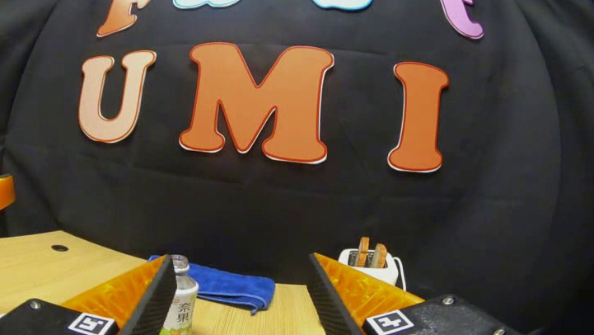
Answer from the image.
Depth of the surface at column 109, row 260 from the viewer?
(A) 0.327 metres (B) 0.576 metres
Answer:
(B)
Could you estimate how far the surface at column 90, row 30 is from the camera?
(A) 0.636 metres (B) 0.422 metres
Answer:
(A)
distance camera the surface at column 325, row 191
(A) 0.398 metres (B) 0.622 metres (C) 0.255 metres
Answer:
(B)
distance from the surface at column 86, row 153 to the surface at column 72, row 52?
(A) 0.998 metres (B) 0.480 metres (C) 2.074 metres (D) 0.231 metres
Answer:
(B)
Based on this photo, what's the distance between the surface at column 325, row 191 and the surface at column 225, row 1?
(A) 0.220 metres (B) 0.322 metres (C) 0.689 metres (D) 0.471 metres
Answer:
(C)
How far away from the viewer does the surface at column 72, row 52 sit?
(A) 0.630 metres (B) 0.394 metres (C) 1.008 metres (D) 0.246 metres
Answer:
(A)
